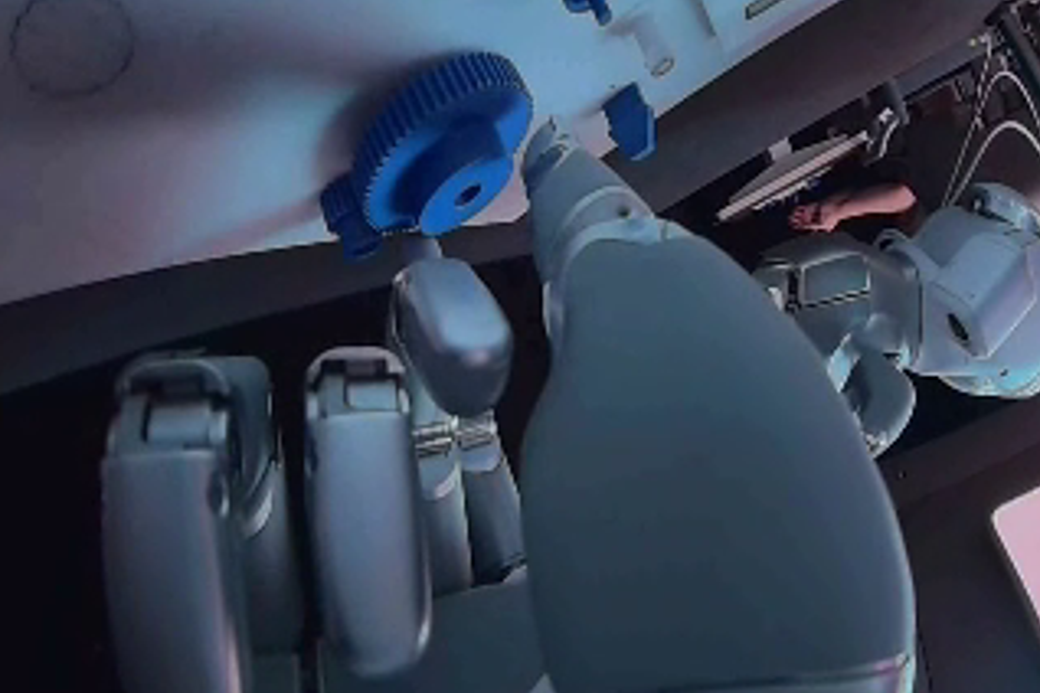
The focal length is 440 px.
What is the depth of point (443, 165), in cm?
12.0
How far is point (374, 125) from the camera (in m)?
0.118
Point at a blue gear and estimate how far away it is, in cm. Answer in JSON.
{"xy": [439, 152], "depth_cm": 12.1}
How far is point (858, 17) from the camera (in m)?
0.210
